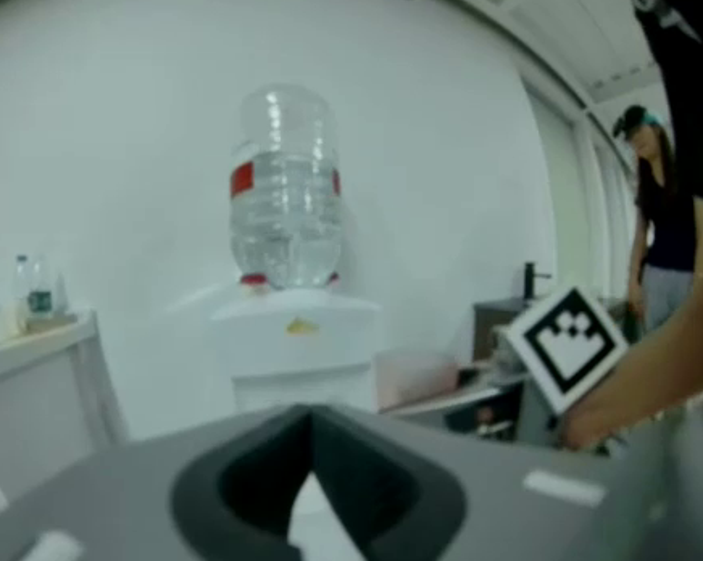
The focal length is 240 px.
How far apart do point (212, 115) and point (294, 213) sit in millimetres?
552

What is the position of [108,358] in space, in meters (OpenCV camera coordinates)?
(-0.706, 0.236, 0.485)

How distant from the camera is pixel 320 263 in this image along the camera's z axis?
480mm

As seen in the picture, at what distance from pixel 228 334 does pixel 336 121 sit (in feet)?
2.581

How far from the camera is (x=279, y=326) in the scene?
360 millimetres

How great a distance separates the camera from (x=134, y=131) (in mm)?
504

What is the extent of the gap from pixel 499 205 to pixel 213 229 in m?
1.247

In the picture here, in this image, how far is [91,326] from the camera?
44.8 centimetres

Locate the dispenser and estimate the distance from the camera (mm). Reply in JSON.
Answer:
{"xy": [294, 350], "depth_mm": 369}

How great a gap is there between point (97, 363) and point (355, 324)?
2.543ft

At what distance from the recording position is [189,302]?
0.593 meters

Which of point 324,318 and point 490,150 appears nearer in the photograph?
point 324,318

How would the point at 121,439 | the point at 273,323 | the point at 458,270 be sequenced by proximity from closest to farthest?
the point at 273,323 < the point at 121,439 < the point at 458,270

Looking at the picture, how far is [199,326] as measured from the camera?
604 mm

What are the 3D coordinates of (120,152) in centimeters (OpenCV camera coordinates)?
(-68.5, -40.7, 48.9)

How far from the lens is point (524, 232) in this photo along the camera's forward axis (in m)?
1.225

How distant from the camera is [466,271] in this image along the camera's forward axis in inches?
39.91
